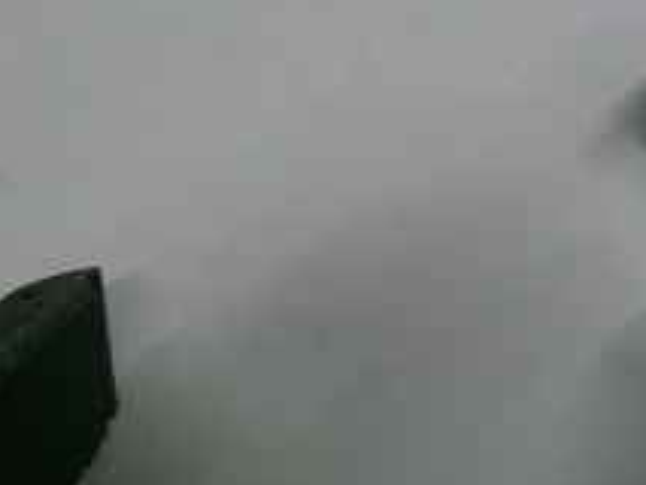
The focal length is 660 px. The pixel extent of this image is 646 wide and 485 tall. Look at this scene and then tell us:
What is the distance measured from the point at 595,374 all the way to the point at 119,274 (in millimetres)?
79

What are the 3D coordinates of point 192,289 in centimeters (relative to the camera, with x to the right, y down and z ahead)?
(-2.2, 0.8, 11.1)

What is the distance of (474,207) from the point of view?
115mm

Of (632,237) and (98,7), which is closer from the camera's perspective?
(632,237)

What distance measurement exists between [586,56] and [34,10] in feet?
0.374

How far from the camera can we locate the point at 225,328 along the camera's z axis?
10.7cm

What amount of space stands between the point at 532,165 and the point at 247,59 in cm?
5.9

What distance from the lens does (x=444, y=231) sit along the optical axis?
0.372 feet

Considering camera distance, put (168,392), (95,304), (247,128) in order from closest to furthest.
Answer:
(95,304) < (168,392) < (247,128)

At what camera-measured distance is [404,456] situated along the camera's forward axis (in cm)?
9.7

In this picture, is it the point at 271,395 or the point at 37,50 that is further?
the point at 37,50

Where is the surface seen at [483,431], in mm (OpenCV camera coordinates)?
(24, 29, 98)

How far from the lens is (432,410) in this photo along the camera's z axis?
0.100m

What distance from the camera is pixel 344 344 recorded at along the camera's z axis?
4.14 inches

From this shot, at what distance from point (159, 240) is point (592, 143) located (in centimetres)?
8.0

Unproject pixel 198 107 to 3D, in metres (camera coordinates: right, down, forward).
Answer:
(-0.024, -0.026, 0.127)

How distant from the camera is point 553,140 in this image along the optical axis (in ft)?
0.396

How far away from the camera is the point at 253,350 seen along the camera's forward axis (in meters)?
0.105

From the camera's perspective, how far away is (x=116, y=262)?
11.3 cm

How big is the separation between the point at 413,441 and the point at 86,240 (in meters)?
0.065

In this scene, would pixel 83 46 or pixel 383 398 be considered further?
pixel 83 46

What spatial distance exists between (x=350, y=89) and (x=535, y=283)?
0.051 meters

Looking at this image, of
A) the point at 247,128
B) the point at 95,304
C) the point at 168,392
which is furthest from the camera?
the point at 247,128
